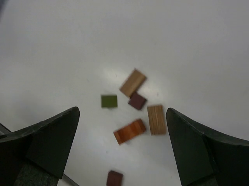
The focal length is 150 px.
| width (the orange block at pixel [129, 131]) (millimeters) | 29 |
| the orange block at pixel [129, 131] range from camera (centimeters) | 32.5 |
